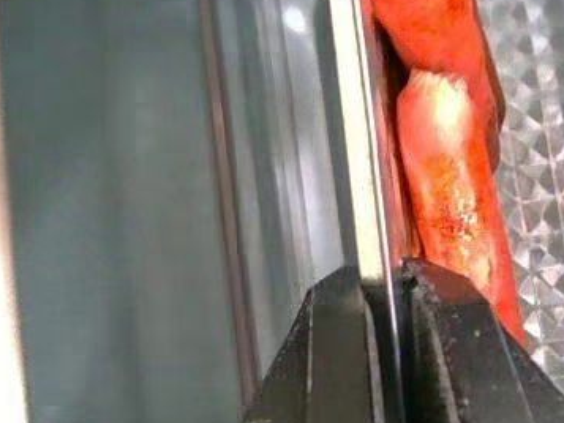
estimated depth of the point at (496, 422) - 5.9 cm
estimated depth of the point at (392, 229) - 9.2 cm
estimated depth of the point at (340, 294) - 8.0 cm
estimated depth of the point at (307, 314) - 7.7 cm
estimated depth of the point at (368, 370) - 6.5 cm
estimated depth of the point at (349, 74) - 9.7 cm
